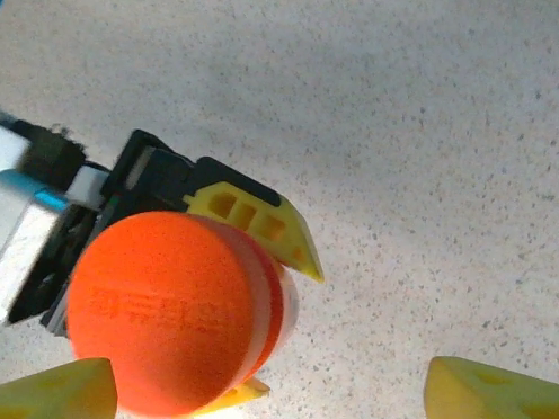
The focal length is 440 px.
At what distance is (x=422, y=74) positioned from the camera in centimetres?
35.7

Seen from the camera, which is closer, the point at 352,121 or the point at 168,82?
the point at 352,121

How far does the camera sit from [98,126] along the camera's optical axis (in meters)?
0.49

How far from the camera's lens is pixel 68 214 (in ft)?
0.46

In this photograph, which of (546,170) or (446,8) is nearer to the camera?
(546,170)

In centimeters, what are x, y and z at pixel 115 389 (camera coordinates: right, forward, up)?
(-3.5, 9.2, -3.9)

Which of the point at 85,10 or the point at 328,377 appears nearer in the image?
the point at 328,377

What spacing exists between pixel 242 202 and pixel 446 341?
0.21 metres

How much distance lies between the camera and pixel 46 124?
522 millimetres

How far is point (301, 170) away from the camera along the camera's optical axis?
0.38 m

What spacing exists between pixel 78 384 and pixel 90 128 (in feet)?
1.54

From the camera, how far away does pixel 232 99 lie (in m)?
0.42

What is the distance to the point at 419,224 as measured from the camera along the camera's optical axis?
0.34m

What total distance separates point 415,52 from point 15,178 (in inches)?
12.76

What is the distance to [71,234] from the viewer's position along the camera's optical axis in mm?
151

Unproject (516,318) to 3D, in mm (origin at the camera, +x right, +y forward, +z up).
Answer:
(161, 302, -74)

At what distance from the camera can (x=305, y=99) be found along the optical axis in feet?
1.29

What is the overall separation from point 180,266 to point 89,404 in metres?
0.04

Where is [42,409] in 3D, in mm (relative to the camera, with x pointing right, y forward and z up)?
(-37, 66, -31)

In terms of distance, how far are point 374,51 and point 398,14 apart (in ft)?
0.12

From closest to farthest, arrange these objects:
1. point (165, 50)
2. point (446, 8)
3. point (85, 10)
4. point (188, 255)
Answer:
point (188, 255), point (446, 8), point (165, 50), point (85, 10)

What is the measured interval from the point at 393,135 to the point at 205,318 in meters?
0.29

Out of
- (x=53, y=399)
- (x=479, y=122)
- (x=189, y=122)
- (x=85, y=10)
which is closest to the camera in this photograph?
(x=53, y=399)
